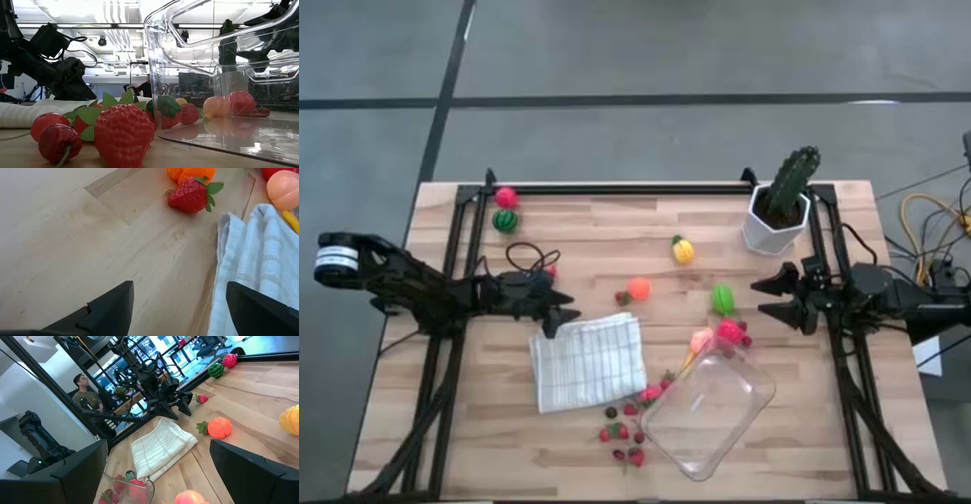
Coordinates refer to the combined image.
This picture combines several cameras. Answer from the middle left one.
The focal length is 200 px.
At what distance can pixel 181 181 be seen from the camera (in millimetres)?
194

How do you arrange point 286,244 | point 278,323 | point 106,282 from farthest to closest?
point 286,244, point 106,282, point 278,323

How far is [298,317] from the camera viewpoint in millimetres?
62

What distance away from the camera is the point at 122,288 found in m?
0.094

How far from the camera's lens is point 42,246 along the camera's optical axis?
116mm

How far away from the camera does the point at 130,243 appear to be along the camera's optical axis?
0.144 m

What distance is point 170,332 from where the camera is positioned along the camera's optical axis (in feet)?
0.405

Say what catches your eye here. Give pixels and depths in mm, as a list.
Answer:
- strawberry (194, 196): 173 mm

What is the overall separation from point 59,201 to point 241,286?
123 millimetres

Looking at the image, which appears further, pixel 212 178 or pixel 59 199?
pixel 212 178

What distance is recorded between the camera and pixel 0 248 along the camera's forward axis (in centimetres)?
10.7

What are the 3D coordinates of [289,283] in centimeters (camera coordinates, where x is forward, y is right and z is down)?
(15.7, 11.6, 2.6)

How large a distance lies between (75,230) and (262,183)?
32.3 cm

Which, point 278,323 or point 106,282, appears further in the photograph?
point 106,282

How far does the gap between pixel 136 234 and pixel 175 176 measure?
8.4cm

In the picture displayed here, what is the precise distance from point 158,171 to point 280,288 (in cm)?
15.2

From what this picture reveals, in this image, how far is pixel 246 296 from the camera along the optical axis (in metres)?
0.082

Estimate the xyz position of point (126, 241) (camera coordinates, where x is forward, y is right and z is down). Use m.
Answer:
(0.143, -0.016, -0.007)
